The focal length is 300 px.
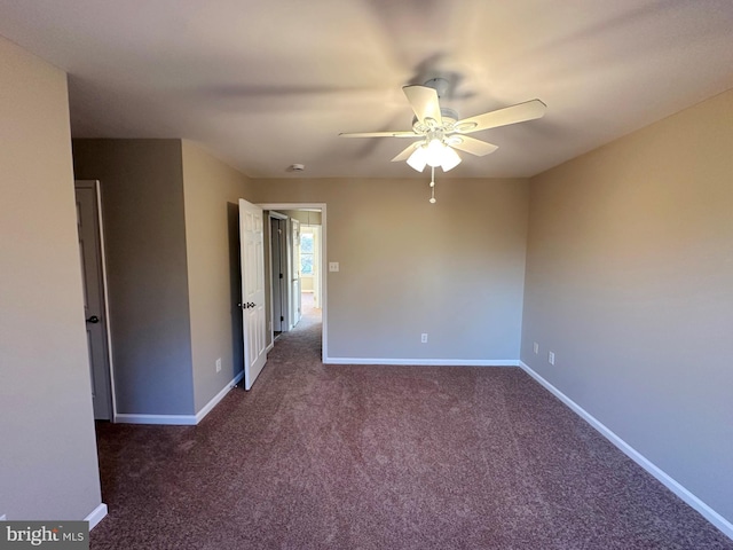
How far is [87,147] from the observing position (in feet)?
7.70

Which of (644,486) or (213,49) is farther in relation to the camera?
(644,486)

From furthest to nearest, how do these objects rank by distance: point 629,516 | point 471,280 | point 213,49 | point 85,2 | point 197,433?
point 471,280 > point 197,433 > point 629,516 > point 213,49 > point 85,2

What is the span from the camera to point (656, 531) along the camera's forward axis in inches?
64.9

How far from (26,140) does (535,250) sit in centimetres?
413

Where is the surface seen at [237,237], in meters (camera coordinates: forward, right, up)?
(3.40, -1.44, 0.42)

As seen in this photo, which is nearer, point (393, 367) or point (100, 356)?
point (100, 356)

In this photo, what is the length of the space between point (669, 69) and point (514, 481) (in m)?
2.45

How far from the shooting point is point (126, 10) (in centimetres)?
109

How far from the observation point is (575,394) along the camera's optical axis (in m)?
2.83

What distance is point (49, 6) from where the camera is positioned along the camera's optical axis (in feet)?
3.50

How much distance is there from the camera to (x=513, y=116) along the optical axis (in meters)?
1.40

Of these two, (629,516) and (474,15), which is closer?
(474,15)

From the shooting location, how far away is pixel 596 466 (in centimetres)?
213

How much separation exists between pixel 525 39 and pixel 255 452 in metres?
2.91

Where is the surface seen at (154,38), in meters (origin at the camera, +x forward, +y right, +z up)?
(1.23, -0.86, 0.96)

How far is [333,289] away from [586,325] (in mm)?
2662

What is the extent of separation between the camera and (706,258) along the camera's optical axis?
1750mm

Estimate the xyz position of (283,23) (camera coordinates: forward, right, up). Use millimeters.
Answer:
(1157, -317, 959)

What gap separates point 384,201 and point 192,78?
2476mm

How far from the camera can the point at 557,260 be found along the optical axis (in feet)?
10.3

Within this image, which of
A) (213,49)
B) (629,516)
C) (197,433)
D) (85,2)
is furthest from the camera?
(197,433)

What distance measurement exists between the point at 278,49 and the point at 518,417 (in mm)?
3188
